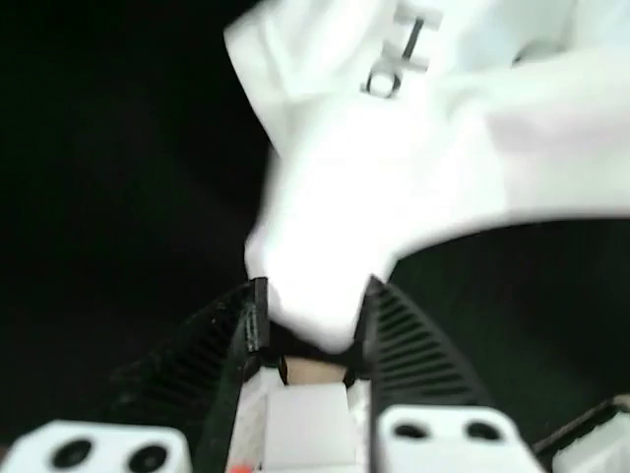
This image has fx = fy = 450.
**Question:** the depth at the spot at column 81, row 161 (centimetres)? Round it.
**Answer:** 21cm

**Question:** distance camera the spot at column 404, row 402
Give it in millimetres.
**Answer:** 83mm

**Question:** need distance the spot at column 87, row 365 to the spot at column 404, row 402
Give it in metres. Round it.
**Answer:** 0.22m

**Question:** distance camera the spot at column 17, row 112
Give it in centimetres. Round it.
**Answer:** 20cm

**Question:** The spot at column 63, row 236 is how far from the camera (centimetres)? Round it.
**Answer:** 22cm

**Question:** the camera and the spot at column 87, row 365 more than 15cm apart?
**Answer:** yes

